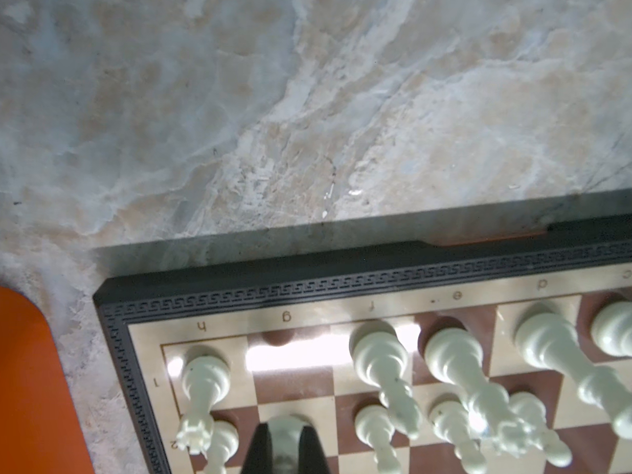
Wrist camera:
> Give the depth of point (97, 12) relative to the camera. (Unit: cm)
9.9 cm
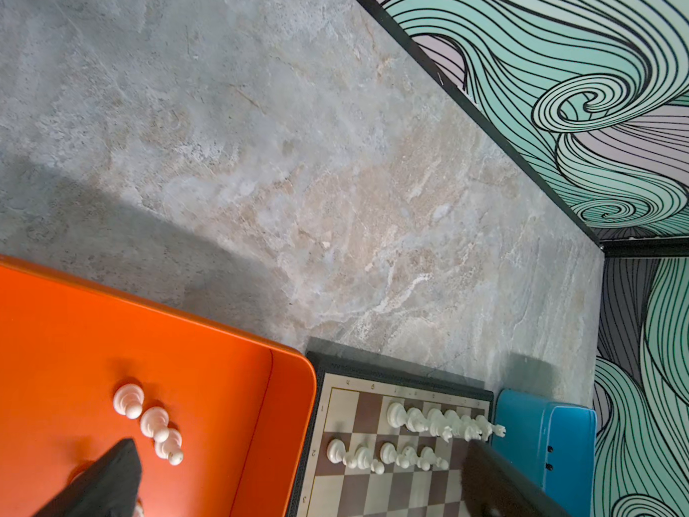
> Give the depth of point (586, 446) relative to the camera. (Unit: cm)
55.1 cm
